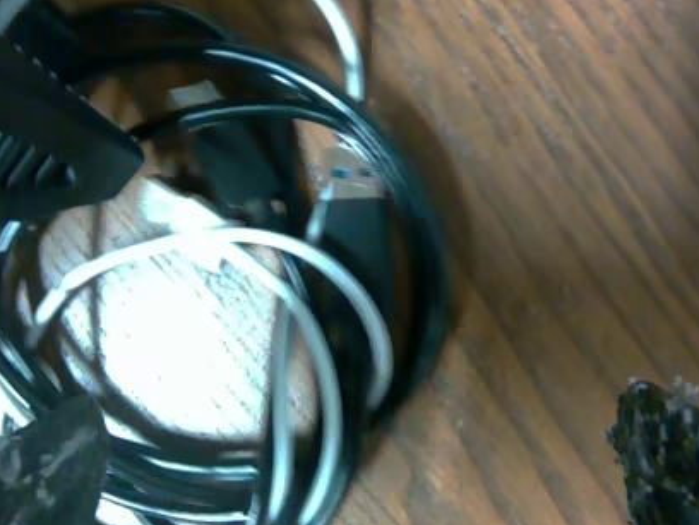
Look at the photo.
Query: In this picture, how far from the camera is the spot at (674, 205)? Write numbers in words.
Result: thirteen centimetres
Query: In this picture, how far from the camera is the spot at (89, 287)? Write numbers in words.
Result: fourteen centimetres
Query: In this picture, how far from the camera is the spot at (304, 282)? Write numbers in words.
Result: fourteen centimetres
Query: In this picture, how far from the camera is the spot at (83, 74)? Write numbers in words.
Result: thirteen centimetres
